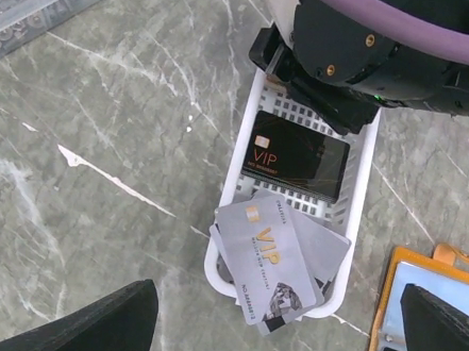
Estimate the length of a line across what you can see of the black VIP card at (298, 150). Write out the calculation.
Physical size ≈ 5.5 cm
Opposite edges: (287, 187), (306, 128)
Size in pixels = √((306 − 287)² + (187 − 128)²) = 62 px
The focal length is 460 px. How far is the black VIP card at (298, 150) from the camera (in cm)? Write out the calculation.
Distance from the camera = focal length × physical size / size in pixels = 460 × 5.5 / 62 = 40.8 cm
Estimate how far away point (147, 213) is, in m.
0.35
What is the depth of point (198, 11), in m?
0.40
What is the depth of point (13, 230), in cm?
32.4
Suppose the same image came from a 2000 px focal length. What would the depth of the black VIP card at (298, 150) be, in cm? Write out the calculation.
Distance from the camera = focal length × physical size / size in pixels = 2000 × 5.5 / 62 = 177.4 cm
